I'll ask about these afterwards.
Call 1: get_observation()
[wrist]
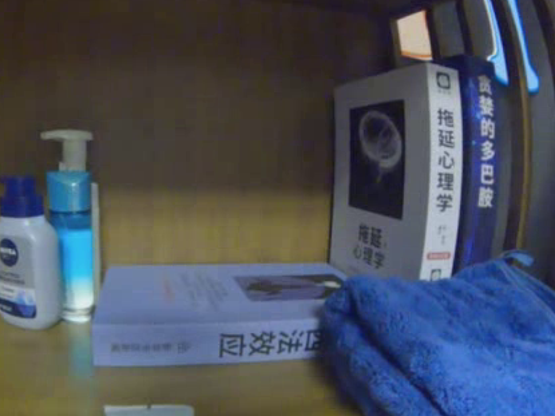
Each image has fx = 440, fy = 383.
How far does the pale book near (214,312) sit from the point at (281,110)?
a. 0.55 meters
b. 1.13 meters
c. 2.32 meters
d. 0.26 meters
d. 0.26 meters
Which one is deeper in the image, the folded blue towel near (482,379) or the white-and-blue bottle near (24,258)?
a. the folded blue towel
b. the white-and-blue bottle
b. the white-and-blue bottle
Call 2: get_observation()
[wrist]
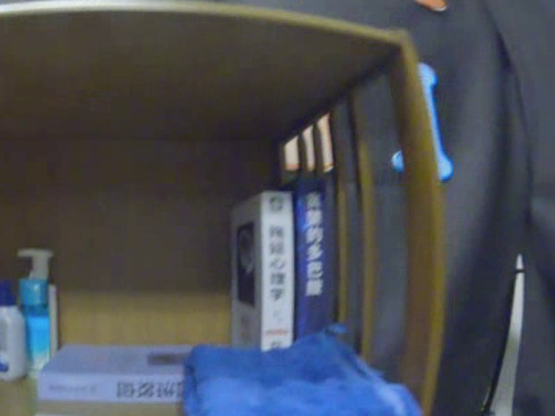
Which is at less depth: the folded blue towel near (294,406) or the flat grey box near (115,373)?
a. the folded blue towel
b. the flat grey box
a. the folded blue towel
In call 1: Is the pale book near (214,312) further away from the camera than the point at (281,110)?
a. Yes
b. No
b. No
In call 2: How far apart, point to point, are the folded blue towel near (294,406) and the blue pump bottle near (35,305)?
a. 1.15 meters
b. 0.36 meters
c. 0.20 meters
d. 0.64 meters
b. 0.36 meters
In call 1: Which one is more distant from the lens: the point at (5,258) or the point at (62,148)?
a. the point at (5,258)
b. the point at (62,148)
b. the point at (62,148)
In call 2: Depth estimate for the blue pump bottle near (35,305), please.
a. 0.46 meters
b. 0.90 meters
a. 0.46 meters
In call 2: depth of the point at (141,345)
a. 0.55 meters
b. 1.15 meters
a. 0.55 meters
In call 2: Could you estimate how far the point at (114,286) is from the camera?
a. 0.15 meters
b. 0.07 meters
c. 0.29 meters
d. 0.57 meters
d. 0.57 meters
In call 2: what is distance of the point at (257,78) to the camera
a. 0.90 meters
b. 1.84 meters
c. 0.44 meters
c. 0.44 meters
